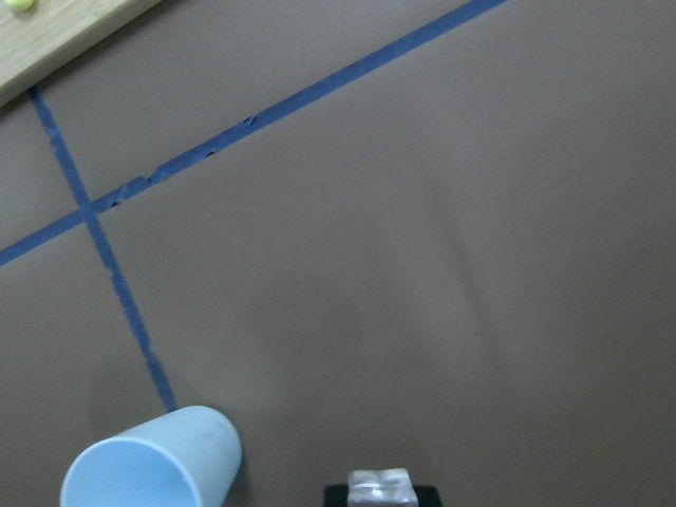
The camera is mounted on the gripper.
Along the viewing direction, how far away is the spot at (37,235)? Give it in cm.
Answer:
about 34.0 cm
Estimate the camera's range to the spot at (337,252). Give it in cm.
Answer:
about 30.4 cm
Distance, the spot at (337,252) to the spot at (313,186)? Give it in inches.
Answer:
about 1.7 in
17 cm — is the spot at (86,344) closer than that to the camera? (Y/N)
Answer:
N
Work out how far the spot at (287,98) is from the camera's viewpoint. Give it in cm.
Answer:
about 30.7 cm
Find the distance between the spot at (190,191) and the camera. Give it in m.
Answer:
about 0.320 m
